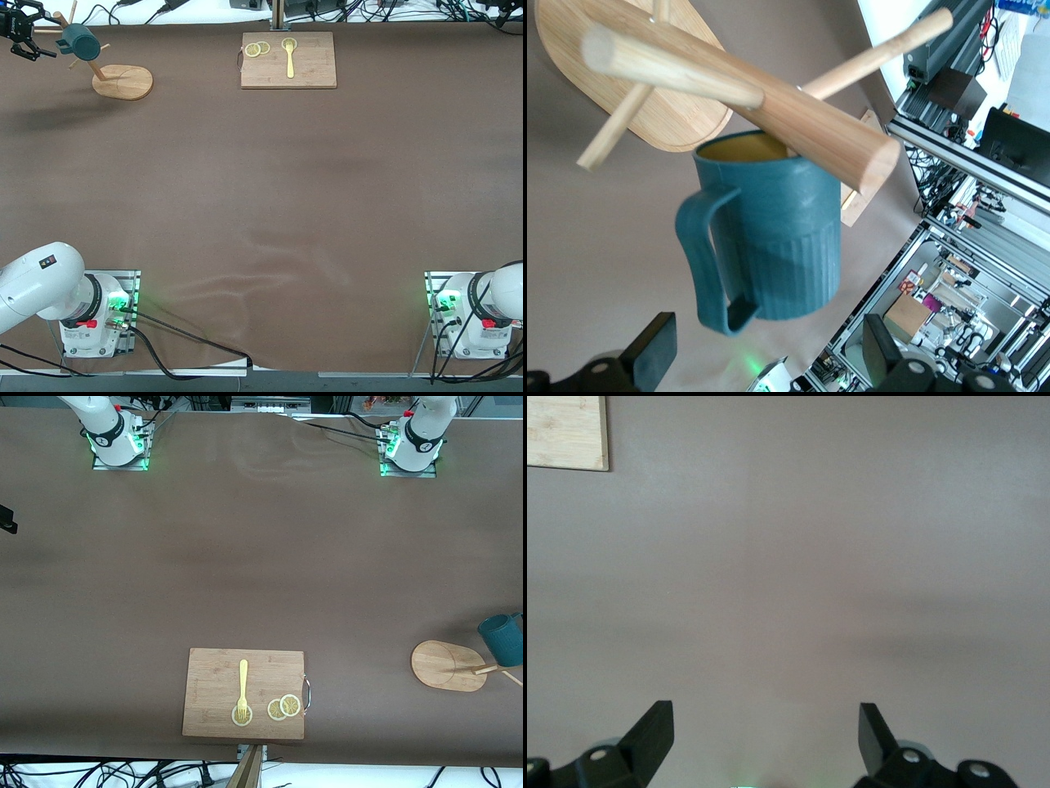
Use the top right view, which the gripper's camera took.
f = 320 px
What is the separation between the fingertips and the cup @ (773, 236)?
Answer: 44 mm
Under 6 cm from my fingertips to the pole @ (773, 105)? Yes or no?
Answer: no
